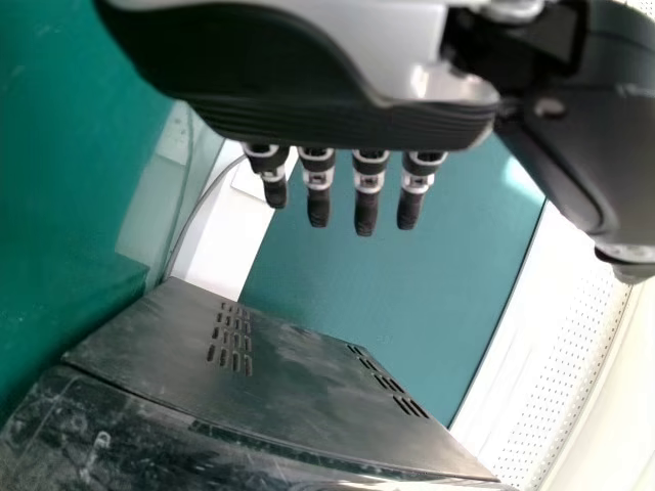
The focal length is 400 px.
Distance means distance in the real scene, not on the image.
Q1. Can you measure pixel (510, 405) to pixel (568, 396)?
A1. 197 mm

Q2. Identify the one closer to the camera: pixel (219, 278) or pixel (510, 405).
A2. pixel (219, 278)

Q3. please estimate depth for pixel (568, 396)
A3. 808 mm

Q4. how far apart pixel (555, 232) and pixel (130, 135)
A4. 820 mm

